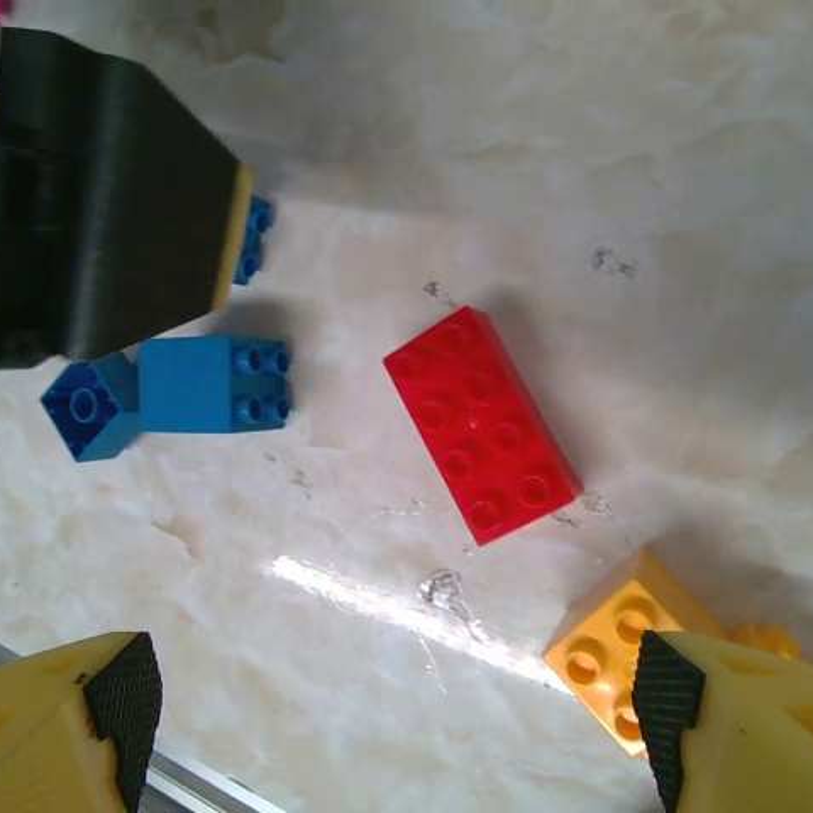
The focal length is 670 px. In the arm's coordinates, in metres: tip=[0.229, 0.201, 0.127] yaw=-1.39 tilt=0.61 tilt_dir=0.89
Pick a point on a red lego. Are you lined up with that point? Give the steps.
Red lego: at (502, 464)
Going straight down, the gripper lands at: (560, 529)
Error right in the image ≈ -0.013 m
Error up in the image ≈ 0.021 m
Image right, in the arm's axes = (cos(yaw), sin(yaw)) = (cos(-1.39), sin(-1.39)) = (0.180, -0.984)
Image up, in the arm's axes = (-sin(yaw), cos(yaw)) = (0.984, 0.180)
Move = error right · image right + error up · image up = -0.013 · (0.180, -0.984) + 0.021 · (0.984, 0.180) = (0.018, 0.017) m
Target = tip + move = (0.229, 0.201) + (0.018, 0.017) = (0.247, 0.218) m
Distance to move = √(0.018² + 0.017²) = 0.025 m
Lined up (within 0.02 m)? 0.025 ≥ 0.02, so no
